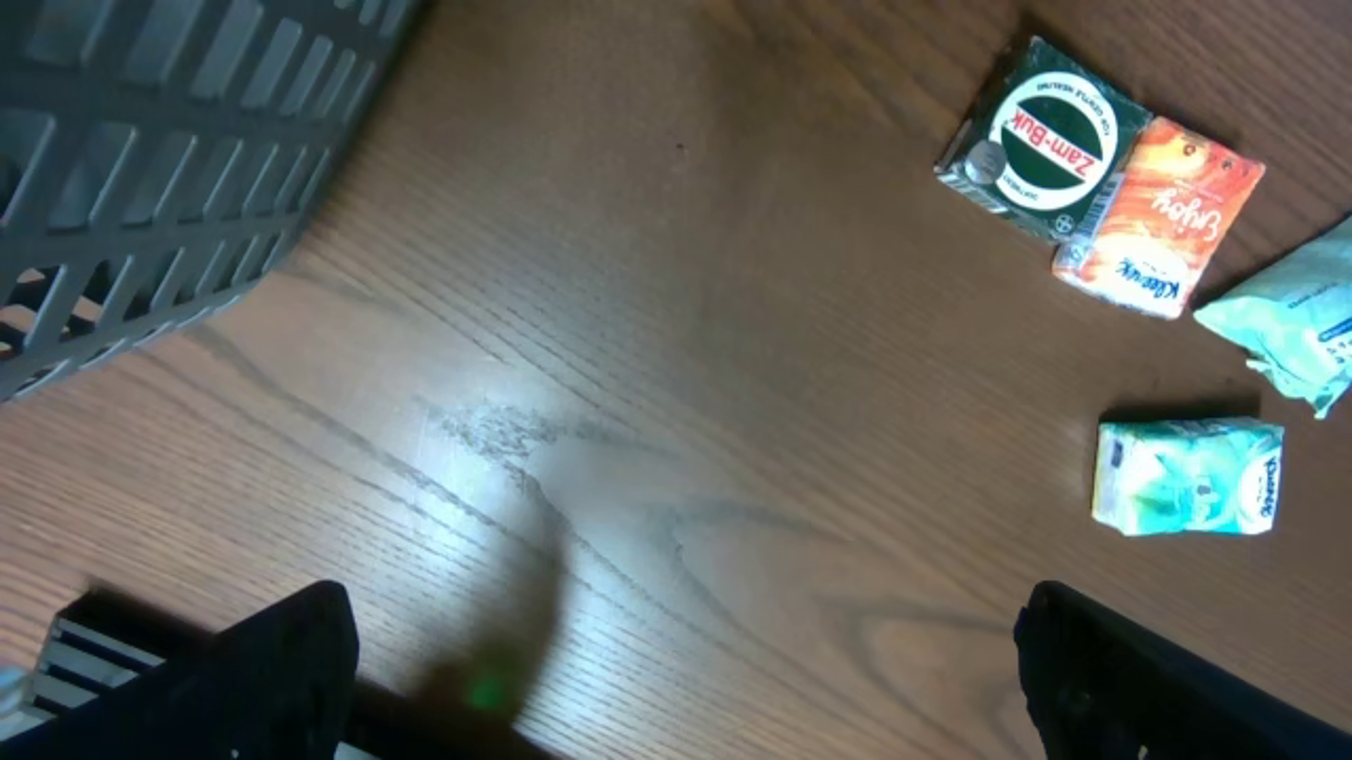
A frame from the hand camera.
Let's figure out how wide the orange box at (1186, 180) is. Around 5.0 cm.
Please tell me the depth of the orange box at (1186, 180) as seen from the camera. Around 28.7 cm.
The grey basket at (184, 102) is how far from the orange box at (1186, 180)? Around 35.7 cm.
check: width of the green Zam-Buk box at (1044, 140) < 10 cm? Yep.
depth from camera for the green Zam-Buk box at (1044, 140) Around 28.8 cm.
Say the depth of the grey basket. Around 16.6 cm.
